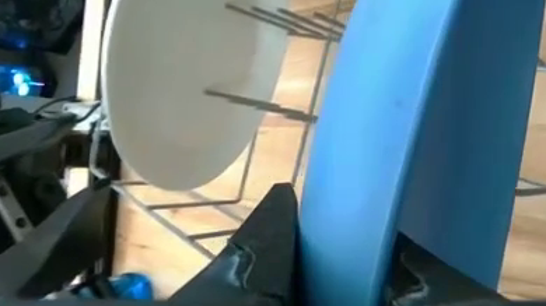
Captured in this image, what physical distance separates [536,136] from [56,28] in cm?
259.7

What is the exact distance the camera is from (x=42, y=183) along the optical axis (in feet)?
0.924

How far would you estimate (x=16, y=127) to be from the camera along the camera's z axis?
0.812 feet

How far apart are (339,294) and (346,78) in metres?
0.035

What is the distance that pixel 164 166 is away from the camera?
1.170ft

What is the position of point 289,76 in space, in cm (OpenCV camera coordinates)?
(1.8, -8.7, 51.2)

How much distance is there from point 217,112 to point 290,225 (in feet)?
1.094

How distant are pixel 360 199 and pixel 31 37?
2.858 m

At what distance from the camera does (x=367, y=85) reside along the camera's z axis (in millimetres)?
72

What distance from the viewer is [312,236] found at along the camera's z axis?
7.7cm

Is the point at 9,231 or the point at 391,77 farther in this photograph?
the point at 9,231

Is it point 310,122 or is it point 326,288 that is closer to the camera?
point 326,288

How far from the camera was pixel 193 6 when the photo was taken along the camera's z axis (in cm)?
34.9

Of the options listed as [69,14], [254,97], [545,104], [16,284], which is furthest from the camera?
[69,14]

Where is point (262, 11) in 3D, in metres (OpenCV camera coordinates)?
(-0.010, -0.128, 0.407)

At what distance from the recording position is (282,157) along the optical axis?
51.7 cm

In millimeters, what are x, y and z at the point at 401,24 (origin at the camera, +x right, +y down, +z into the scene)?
(20, -20, 70)

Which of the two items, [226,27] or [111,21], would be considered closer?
[111,21]

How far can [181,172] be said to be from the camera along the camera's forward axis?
378 mm

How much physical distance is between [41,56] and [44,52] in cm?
3.0

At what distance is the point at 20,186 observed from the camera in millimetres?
269

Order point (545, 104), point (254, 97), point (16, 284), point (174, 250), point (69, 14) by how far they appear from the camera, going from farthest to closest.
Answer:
point (69, 14)
point (174, 250)
point (254, 97)
point (545, 104)
point (16, 284)
